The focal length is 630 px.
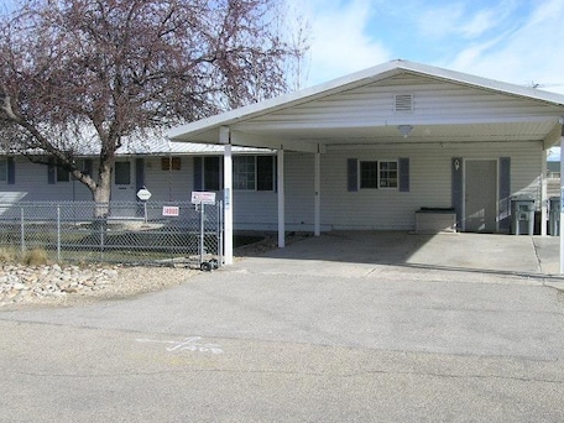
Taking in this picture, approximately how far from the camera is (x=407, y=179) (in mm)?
18147

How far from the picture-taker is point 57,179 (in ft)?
73.9

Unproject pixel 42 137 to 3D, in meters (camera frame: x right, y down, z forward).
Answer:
(-5.18, -1.60, 14.05)

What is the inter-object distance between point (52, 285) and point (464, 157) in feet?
38.4

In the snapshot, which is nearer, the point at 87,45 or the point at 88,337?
the point at 88,337

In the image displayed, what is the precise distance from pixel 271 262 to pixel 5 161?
14.5 meters

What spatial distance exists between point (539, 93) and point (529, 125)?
2.80 meters

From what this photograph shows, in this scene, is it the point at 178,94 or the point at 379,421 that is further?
the point at 178,94

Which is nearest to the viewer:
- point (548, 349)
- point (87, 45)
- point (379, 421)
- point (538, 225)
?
point (379, 421)

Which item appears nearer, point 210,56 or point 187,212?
point 210,56

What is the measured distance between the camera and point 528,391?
16.2 ft

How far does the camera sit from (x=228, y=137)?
40.7ft

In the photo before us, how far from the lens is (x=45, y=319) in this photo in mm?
8148

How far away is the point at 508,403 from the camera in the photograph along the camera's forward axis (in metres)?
4.67

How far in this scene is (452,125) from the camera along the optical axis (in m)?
11.2

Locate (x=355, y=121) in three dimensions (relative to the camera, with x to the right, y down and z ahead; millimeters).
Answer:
(1331, -1619, 11303)

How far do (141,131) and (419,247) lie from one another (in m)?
6.90

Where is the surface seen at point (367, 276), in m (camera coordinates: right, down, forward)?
(1.48, 1.12, 10.76)

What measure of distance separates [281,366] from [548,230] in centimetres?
1328

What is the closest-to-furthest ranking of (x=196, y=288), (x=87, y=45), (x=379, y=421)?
(x=379, y=421) < (x=196, y=288) < (x=87, y=45)

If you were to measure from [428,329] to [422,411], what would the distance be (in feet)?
8.65

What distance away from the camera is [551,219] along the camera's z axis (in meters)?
16.8

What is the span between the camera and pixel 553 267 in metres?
11.2
